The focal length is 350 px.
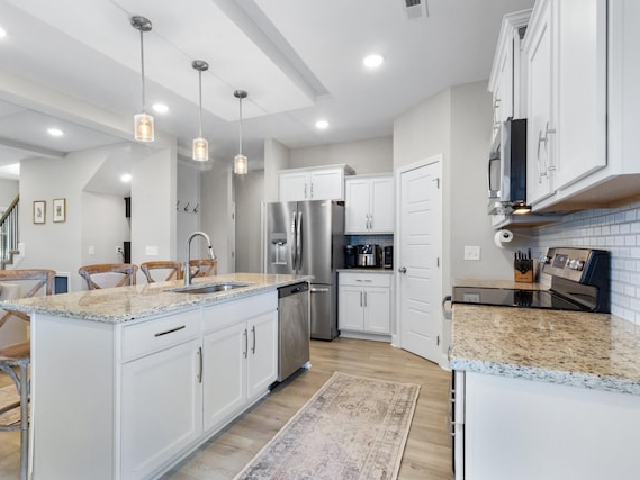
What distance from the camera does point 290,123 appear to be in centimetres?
421

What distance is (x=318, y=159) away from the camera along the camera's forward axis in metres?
5.22

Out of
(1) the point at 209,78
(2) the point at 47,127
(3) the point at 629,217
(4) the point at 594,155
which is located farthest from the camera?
(2) the point at 47,127

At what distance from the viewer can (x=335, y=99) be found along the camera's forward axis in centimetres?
361

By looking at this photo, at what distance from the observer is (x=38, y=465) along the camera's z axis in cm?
159

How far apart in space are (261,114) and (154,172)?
183 centimetres

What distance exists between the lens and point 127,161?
5.49 metres

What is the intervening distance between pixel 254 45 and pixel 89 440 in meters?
2.51

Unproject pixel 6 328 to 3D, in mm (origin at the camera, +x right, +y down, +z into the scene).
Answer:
(-2967, 839, 3132)

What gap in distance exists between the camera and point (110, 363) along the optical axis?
1.43 meters

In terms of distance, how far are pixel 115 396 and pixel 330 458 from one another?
3.83 feet

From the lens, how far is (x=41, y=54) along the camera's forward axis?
253cm

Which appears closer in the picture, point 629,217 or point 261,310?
point 629,217

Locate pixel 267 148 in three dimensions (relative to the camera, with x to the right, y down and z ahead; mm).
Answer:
(-761, -1296, 4898)

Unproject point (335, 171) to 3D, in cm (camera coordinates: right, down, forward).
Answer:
(20, -91, 462)

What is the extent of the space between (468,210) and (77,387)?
10.5ft

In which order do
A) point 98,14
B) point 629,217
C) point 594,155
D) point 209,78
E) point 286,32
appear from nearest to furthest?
point 594,155 → point 629,217 → point 98,14 → point 286,32 → point 209,78

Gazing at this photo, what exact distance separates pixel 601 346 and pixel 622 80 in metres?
0.69

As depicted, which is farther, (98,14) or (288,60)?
(288,60)

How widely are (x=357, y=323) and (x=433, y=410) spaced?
1.92 meters

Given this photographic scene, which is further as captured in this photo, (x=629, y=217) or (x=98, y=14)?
(x=98, y=14)

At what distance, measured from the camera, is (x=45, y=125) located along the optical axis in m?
4.32

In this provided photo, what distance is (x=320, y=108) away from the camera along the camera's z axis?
3.82 meters
